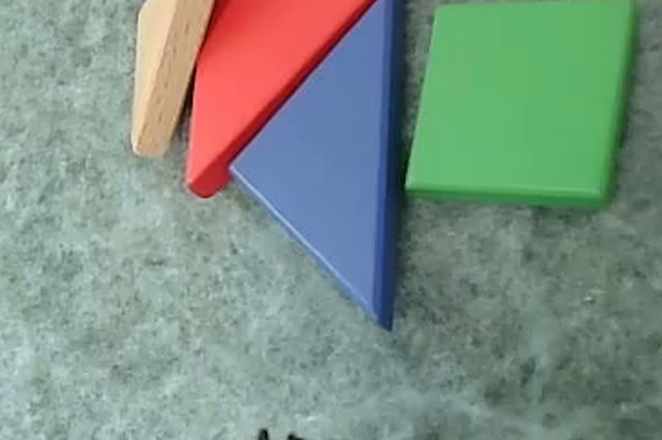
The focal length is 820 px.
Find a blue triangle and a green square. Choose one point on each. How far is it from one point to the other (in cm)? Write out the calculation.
Blue triangle: pixel (319, 164), depth ≈ 15.6 cm
Green square: pixel (524, 91), depth ≈ 14.2 cm
Difference in the image plane ≈ 3.7 cm
Depth difference = 15.6 − 14.2 = 1.4 cm
Distance = √(difference in the image plane² + depth difference²) = √(3.7² + 1.4²) = 4.0 cm
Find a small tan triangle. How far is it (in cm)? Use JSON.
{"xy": [177, 10], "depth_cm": 16.0}
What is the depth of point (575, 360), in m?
0.140
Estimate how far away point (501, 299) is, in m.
0.146
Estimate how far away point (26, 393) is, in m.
0.180
